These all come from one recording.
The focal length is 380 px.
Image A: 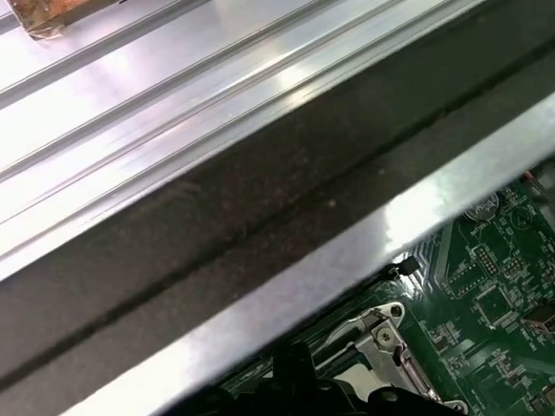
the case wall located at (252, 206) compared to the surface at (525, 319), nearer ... the case wall located at (252, 206)
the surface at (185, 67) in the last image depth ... 8.5 in
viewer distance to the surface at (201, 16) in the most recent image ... 8.7 in
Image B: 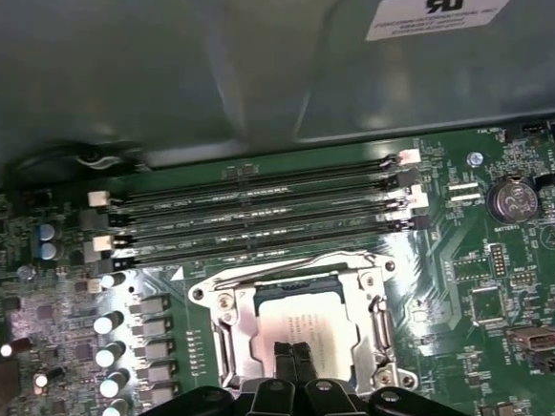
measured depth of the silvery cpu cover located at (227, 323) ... 7.0 in
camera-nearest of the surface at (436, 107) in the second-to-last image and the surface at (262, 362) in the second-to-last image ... the surface at (436, 107) in the second-to-last image
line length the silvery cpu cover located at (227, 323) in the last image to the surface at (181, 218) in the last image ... 2.2 in
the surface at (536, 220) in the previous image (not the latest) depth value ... 7.9 in
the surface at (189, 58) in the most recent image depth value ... 3.6 in
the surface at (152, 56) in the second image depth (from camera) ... 3.5 in
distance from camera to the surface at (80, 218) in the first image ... 7.9 in
